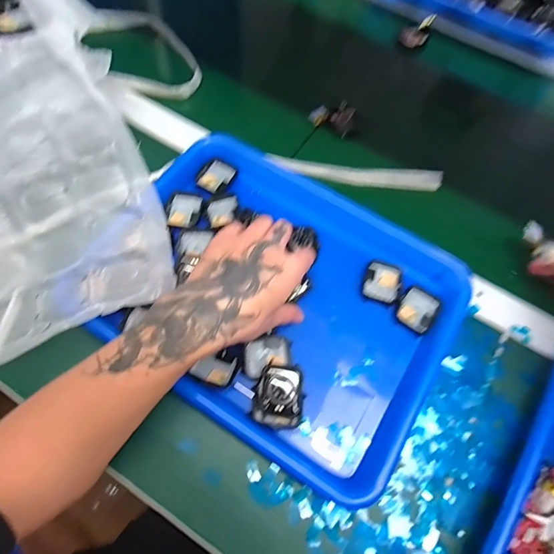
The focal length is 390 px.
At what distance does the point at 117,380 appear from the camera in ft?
0.870

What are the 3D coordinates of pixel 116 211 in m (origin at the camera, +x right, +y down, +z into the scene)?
(-0.153, -0.063, 0.369)

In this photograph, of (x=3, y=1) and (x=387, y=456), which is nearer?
(x=387, y=456)

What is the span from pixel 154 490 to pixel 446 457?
24.8 cm

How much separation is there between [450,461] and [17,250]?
0.444 m

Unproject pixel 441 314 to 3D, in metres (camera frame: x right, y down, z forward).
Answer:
(0.159, 0.036, 0.374)

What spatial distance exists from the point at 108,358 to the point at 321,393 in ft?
0.604

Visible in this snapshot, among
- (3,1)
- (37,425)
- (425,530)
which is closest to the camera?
(37,425)

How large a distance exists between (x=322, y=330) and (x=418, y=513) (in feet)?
0.556

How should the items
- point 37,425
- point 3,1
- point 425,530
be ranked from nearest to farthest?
point 37,425
point 425,530
point 3,1

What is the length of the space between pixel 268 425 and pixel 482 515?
0.189 meters

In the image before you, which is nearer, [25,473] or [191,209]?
[25,473]

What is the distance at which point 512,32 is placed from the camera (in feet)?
1.833

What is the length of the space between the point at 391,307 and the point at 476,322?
0.092 m

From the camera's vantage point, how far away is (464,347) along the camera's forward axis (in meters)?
0.376

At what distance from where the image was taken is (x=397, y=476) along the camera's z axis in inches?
12.89

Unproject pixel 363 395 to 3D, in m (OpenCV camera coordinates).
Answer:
(0.080, 0.110, 0.359)

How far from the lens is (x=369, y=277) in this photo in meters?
0.396

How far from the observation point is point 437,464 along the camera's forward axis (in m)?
0.333

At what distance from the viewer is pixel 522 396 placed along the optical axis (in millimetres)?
360

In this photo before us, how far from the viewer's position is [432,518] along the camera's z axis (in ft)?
1.036

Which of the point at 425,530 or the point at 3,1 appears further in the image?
the point at 3,1

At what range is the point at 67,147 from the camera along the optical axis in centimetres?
37.4
